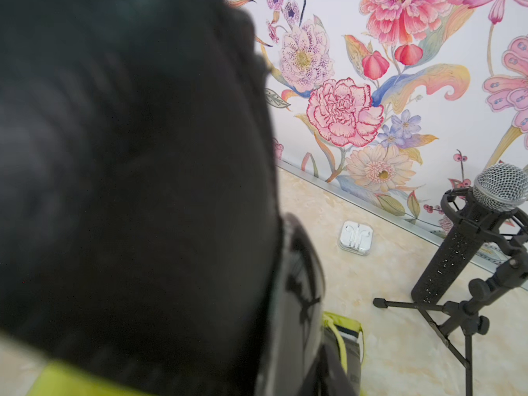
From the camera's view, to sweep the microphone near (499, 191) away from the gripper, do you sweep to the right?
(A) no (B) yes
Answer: (B) yes
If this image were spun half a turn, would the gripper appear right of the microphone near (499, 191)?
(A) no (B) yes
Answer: (B) yes
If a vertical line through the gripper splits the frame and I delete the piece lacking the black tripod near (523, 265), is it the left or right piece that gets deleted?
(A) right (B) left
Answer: (B) left
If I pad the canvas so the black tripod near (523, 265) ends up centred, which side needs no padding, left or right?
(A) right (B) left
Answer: (B) left
